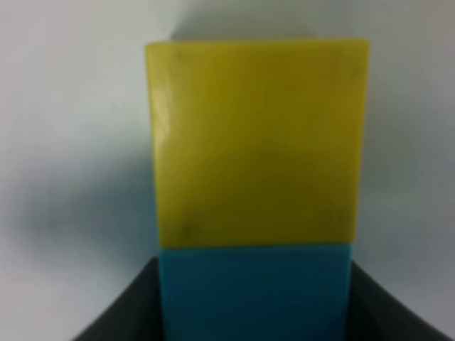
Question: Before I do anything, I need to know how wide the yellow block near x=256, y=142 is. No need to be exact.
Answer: Approx. 4 cm

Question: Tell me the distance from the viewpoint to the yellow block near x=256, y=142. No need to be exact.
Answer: Approx. 9 cm

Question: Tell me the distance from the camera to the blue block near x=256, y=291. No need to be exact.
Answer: Approx. 10 cm

